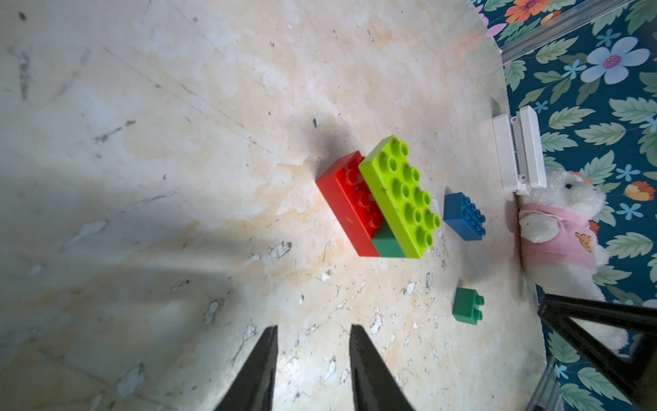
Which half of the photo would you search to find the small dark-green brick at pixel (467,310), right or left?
Right.
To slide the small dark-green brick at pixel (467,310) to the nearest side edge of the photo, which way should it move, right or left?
Right.
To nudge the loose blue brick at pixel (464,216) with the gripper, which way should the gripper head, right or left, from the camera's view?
Right.
